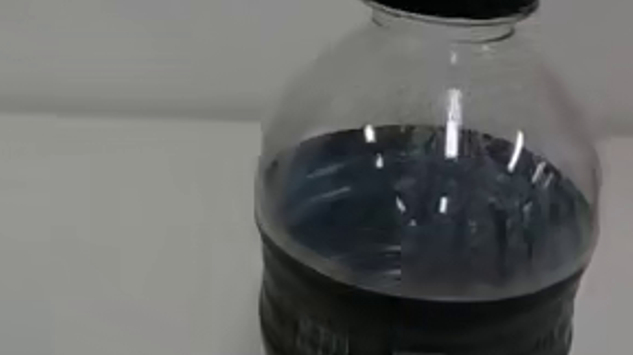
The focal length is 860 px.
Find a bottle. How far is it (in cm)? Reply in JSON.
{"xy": [426, 224], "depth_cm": 14.8}
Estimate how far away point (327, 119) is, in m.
0.154
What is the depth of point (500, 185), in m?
0.152
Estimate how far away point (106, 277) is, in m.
0.352
